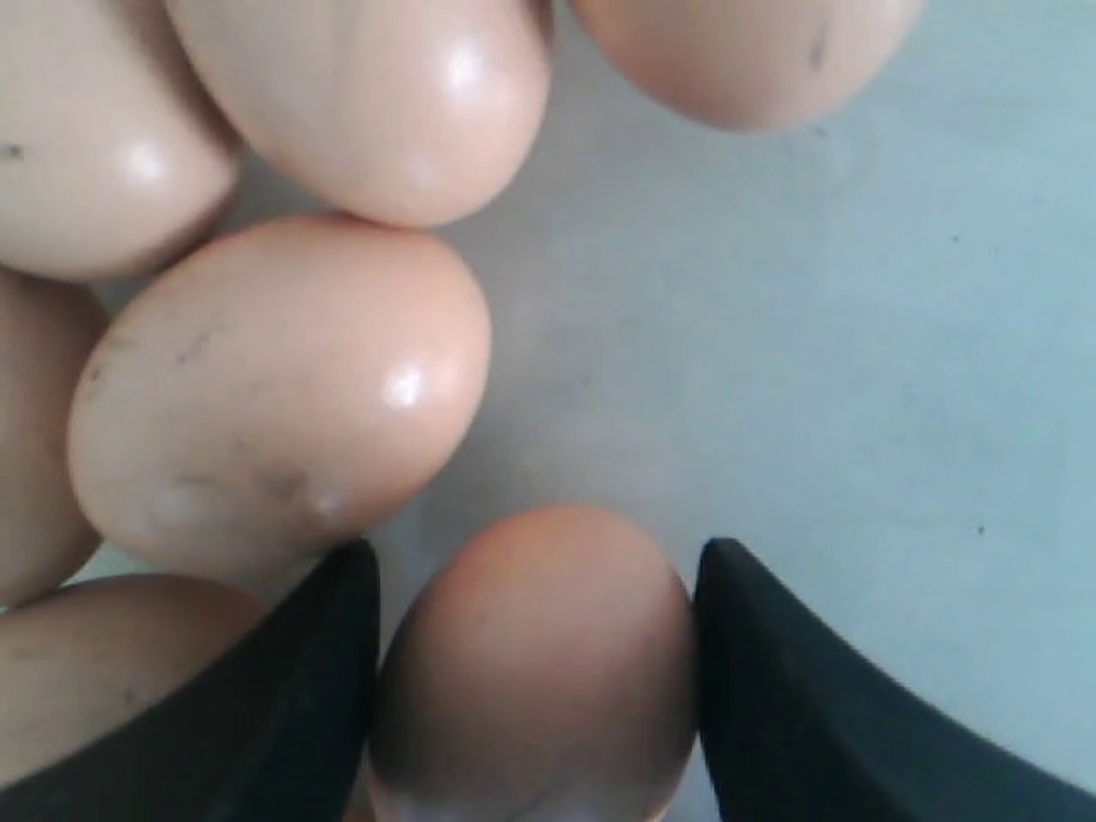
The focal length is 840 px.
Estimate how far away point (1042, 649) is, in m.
0.13
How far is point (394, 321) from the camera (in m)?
0.09
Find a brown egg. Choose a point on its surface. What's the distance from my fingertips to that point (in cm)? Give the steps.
Where the fingertips would meet: at (542, 599), depth ≈ 12.0 cm
Brown egg: at (291, 381), depth ≈ 8.9 cm
Ahead = object depth - fingertip depth = 8.9 - 12.0 = -3.1 cm
Right of the fingertips ≈ -2.6 cm
Down from the fingertips ≈ -3.1 cm
Straight-line distance = √(ahead² + right² + down²) = √((-3.1)² + (-2.6)² + (-3.1)²) = 5.1 cm
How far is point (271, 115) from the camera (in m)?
0.09
